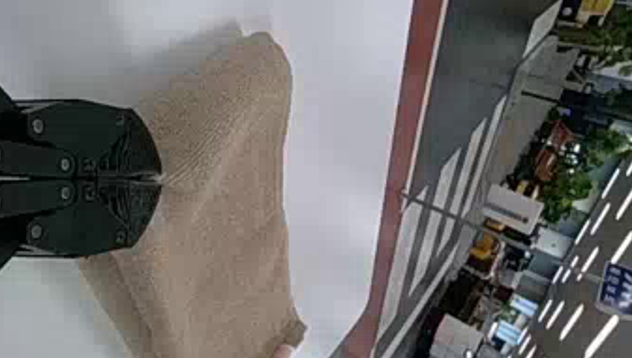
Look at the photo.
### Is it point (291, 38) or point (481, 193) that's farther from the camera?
point (481, 193)

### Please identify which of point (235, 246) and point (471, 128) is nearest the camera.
point (235, 246)

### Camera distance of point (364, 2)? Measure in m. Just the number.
0.413

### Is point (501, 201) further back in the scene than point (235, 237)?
Yes.

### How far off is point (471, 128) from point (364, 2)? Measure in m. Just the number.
5.073

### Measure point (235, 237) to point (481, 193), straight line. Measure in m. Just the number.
7.809

